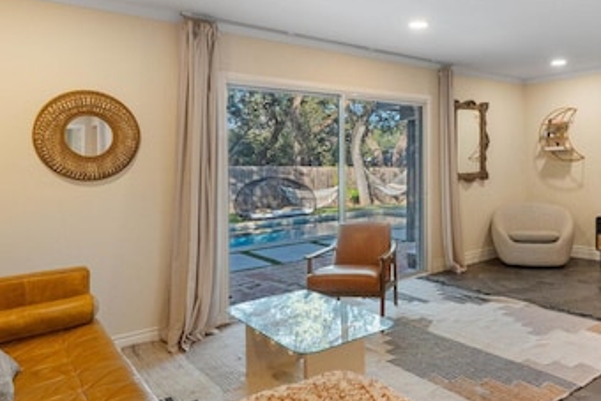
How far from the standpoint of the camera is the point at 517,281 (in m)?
4.79

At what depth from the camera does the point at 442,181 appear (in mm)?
5394

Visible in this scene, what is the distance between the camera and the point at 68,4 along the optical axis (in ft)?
11.5

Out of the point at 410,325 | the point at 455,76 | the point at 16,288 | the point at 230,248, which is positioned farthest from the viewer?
the point at 455,76

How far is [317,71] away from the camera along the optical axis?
4.51 metres

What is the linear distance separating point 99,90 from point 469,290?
3.71m

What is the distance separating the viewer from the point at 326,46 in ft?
14.8

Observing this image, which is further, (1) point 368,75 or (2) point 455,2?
(1) point 368,75

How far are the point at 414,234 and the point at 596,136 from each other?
2766mm

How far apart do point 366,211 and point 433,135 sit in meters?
1.27

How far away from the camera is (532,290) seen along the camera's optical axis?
4.43 metres

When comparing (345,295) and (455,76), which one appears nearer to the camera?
(345,295)

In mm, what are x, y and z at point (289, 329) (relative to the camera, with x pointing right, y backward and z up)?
(-33, -2682, -703)

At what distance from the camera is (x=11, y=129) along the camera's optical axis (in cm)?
342

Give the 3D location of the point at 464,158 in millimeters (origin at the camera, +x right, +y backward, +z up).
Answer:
(2125, -5667, 548)

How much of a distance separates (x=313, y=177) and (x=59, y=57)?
227cm

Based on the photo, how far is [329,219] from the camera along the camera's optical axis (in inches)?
191

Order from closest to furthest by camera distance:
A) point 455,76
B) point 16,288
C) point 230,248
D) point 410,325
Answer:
point 16,288 → point 410,325 → point 230,248 → point 455,76

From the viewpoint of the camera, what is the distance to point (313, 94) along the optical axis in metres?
4.57

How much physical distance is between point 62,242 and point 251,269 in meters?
2.18

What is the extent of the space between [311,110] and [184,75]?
4.23 ft

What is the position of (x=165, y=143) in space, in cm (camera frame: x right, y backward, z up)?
(-99, -385, 45)
